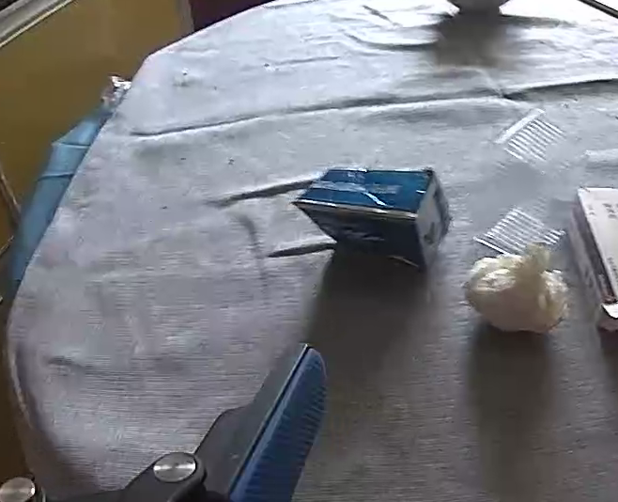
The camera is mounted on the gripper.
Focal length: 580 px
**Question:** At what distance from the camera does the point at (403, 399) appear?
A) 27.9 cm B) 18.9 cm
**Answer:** A)

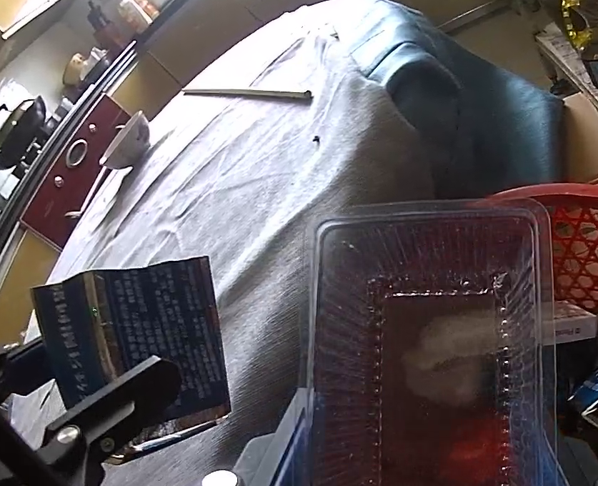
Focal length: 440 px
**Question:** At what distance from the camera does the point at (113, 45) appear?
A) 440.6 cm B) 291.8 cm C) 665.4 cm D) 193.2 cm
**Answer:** D)

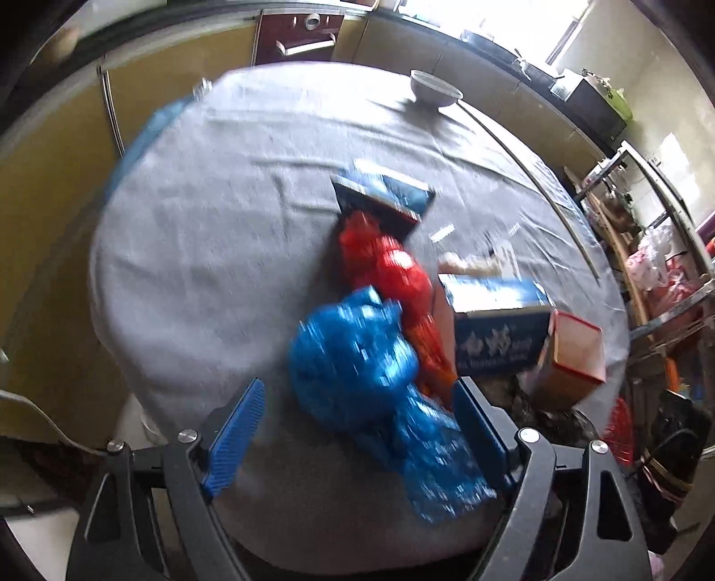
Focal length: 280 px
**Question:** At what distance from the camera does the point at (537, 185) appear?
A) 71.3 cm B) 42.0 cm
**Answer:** B)

